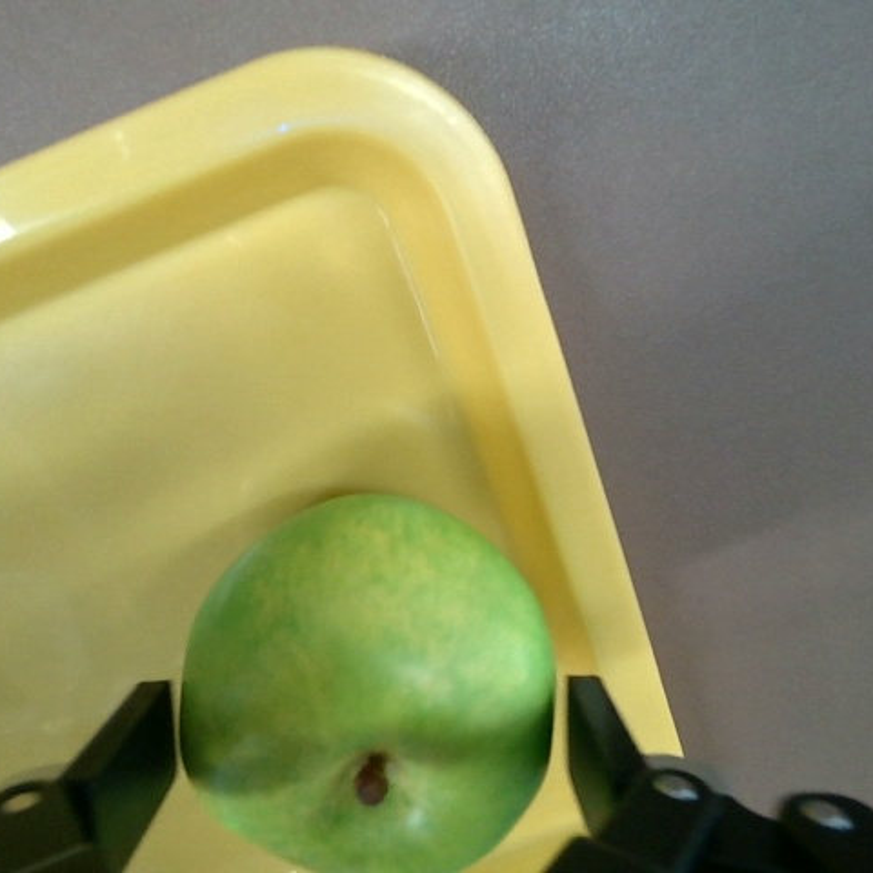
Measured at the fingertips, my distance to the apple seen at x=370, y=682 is 4 cm.
